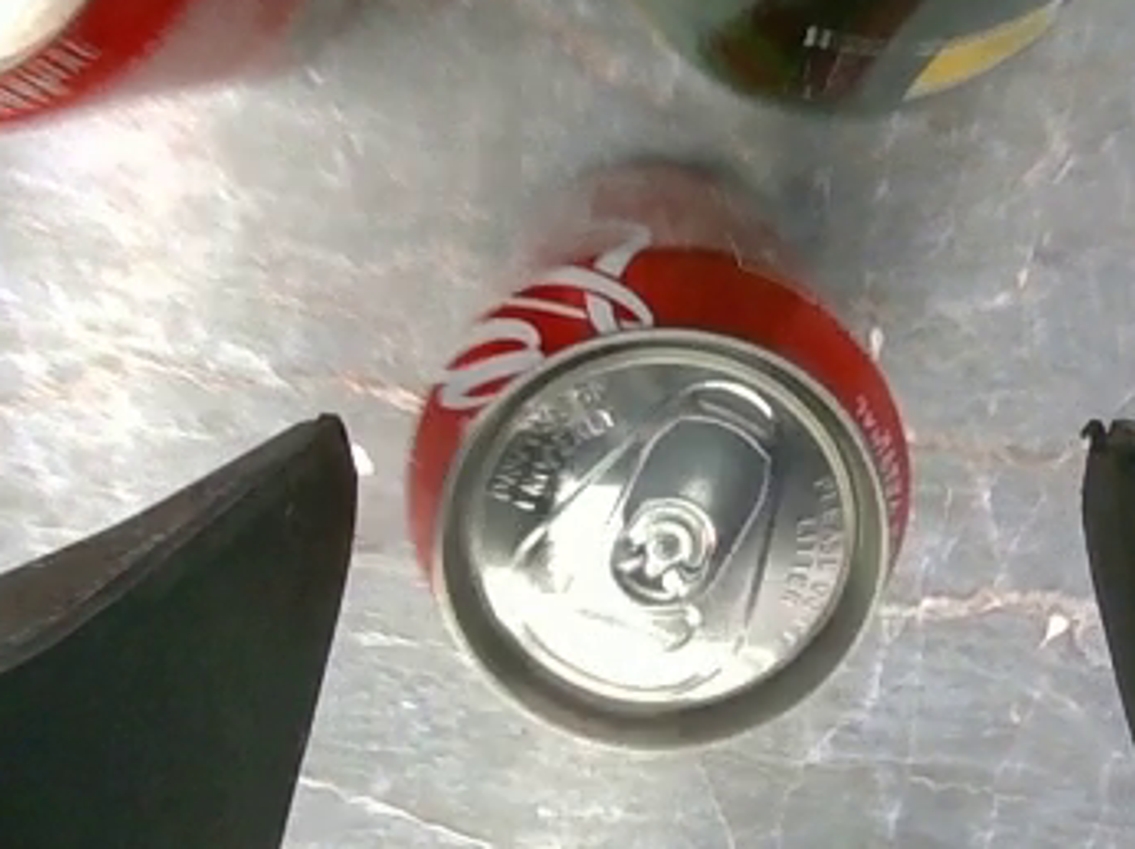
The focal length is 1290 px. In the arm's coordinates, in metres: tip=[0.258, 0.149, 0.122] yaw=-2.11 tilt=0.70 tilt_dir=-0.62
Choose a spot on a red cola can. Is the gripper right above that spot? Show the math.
Red cola can: at (660, 447)
Going straight down, the gripper lands at: (715, 466)
Offset right in the image: about -0.006 m
Offset up in the image: about 0.002 m
Image right, in the arm's axes = (cos(yaw), sin(yaw)) = (cos(-2.11), sin(-2.11)) = (-0.513, -0.858)
Image up, in the arm's axes = (-sin(yaw), cos(yaw)) = (0.858, -0.513)
Move = offset right * image right + offset up * image up = -0.006 * (-0.513, -0.858) + 0.002 * (0.858, -0.513) = (0.005, 0.004) m
New position = tip + move = (0.258, 0.149) + (0.005, 0.004) = (0.263, 0.153) m
Length of the move = sqrt(0.005^2 + 0.004^2) = 0.006 m
Lined up (within 0.02 m)? 0.006 < 0.02, so yes
